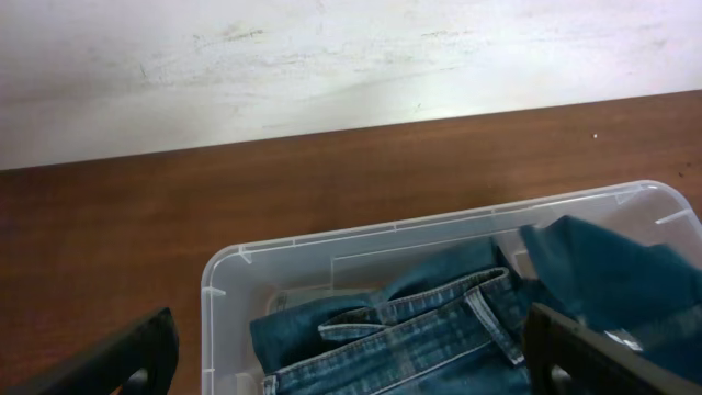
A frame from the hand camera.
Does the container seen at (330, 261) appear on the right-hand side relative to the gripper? no
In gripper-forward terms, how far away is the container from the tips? 0.188 m
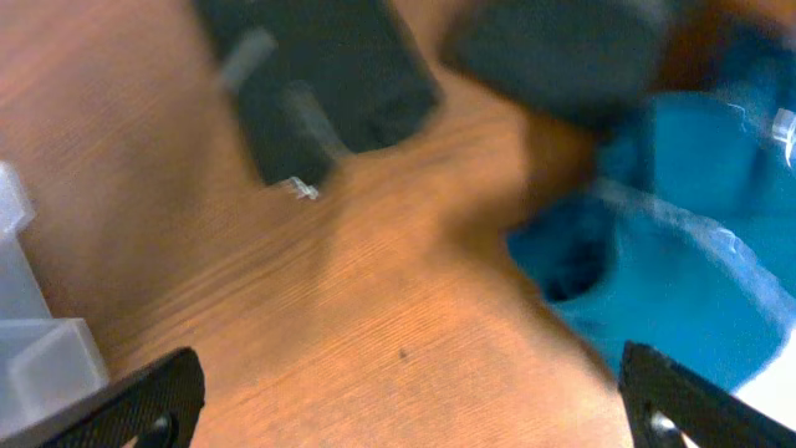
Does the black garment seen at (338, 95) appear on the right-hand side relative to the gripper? no
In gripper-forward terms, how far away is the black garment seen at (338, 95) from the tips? 0.186 m
